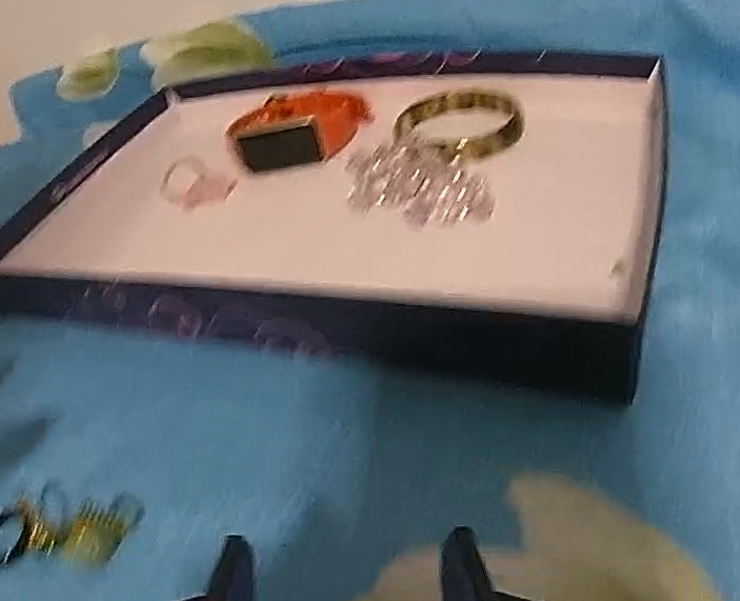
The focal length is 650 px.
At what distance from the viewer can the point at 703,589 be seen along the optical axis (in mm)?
121

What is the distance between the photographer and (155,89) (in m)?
0.490

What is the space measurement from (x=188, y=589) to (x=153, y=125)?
0.313 meters

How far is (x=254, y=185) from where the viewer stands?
1.018ft

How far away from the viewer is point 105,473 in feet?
0.632

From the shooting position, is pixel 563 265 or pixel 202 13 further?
pixel 202 13

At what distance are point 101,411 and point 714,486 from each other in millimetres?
199

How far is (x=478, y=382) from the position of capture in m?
0.185

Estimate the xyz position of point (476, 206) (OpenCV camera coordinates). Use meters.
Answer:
(0.042, -0.037, 0.252)

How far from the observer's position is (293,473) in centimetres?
17.6

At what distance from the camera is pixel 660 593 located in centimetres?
12.4

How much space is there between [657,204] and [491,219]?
0.237 ft

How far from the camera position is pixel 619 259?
0.213 metres

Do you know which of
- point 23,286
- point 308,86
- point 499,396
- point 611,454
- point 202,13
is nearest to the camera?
point 611,454

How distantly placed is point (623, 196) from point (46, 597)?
24.8 centimetres

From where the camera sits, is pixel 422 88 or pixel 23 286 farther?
pixel 422 88

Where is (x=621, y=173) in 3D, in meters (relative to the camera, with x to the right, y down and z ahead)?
(0.104, -0.055, 0.252)

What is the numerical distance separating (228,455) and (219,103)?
0.267 metres

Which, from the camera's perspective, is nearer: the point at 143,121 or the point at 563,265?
the point at 563,265

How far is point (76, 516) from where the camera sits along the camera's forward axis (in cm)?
18.1

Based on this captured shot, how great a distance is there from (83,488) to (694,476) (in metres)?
0.183

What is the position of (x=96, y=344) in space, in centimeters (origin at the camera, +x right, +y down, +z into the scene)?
(-11.2, 1.6, 24.8)

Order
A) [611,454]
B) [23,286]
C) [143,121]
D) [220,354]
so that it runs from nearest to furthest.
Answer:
[611,454]
[220,354]
[23,286]
[143,121]
